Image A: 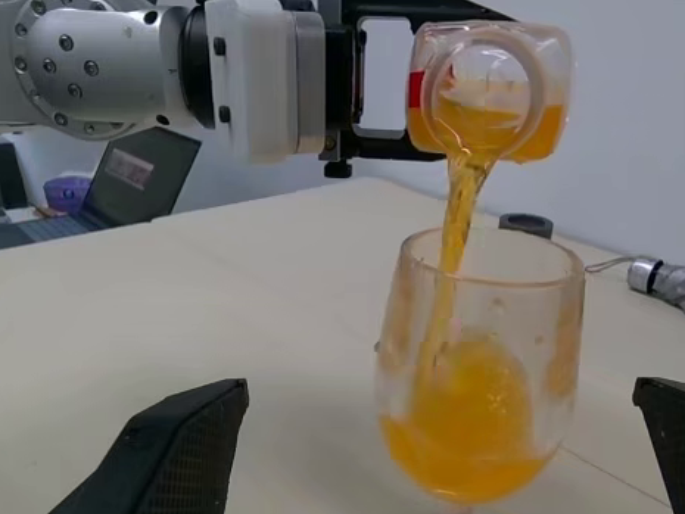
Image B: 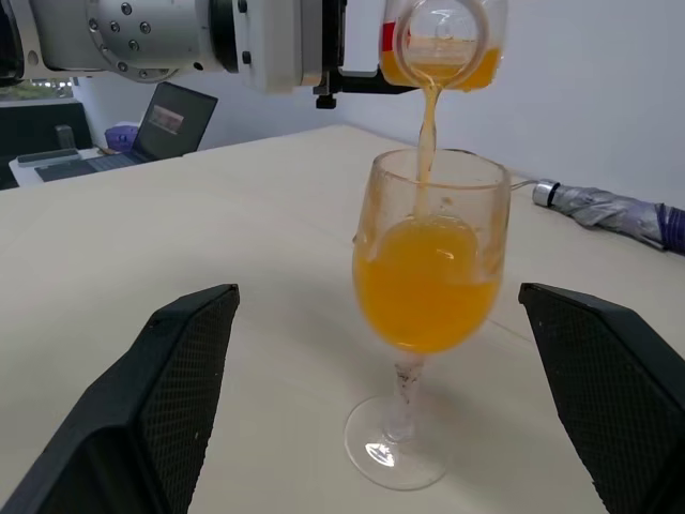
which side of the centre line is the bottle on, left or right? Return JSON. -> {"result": "right"}
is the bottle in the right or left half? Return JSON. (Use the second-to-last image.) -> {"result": "right"}
